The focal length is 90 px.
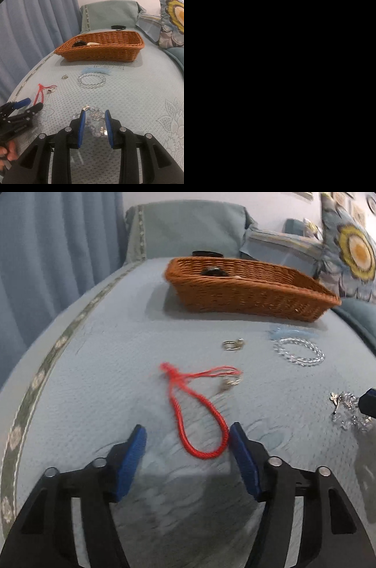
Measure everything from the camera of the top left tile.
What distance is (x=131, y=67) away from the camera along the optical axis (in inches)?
8.25

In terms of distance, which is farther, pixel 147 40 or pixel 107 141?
pixel 147 40

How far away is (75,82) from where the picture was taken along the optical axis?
0.697 ft

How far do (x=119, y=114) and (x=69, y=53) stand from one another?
0.224 m

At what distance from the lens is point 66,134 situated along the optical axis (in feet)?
0.235

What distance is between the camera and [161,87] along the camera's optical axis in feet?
0.498

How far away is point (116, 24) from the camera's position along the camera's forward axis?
81.8cm

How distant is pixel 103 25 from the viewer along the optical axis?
34.71 inches

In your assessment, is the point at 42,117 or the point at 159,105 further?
the point at 42,117

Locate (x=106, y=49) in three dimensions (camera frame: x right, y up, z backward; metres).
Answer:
(0.034, 0.105, -0.194)

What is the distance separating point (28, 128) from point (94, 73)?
8.54 inches

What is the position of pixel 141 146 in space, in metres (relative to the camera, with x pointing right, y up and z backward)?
(0.046, -0.053, -0.061)

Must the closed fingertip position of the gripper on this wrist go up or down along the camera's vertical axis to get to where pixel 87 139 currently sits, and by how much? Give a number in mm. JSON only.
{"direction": "down", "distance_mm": 36}

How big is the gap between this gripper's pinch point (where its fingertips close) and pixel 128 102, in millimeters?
63

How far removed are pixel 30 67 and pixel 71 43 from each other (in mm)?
433

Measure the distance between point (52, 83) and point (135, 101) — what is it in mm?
222

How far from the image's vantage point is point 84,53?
244 mm

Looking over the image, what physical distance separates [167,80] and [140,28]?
0.821 meters

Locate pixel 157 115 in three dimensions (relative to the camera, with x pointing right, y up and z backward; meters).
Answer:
(0.114, -0.041, -0.117)

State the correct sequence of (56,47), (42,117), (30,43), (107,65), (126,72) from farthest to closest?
(56,47) > (30,43) > (107,65) > (126,72) > (42,117)

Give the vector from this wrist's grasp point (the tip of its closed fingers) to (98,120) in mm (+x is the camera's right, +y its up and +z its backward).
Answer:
(4, -10, -8)

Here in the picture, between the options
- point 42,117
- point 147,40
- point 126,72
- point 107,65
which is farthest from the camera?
point 147,40

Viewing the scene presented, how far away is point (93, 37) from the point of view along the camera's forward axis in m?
0.338

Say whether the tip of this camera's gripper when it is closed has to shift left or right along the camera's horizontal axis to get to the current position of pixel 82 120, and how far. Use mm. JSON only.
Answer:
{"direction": "left", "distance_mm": 18}

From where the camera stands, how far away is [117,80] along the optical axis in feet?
0.613

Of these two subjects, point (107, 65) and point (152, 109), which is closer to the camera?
point (152, 109)

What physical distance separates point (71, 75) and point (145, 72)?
20.0cm
